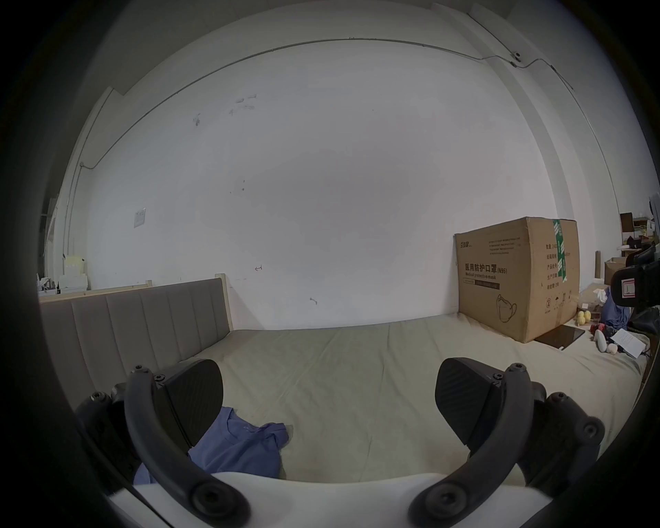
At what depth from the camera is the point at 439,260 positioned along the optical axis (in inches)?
42.63

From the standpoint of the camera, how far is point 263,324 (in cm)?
117.3

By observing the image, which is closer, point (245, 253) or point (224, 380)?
point (224, 380)

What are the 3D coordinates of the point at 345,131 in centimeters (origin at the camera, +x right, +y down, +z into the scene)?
(10.3, -89.3, 111.6)

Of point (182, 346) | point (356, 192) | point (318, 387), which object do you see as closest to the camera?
point (318, 387)

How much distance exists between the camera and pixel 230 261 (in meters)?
1.186

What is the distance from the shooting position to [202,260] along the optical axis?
1204 millimetres

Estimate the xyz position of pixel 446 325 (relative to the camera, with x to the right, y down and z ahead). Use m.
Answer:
(0.608, 0.321, 0.867)

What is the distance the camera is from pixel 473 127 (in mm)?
1019

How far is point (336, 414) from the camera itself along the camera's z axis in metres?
0.394

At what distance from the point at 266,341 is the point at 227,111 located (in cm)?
183.0

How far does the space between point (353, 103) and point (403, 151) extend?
1.749 feet

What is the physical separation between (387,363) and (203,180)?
1.648m

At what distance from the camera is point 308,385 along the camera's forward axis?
1.769 ft

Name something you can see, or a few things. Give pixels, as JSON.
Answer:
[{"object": "grey padded headboard", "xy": [135, 333]}]

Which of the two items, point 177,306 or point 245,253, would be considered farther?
point 245,253

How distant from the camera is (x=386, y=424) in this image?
334mm

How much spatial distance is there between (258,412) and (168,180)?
1.892 metres
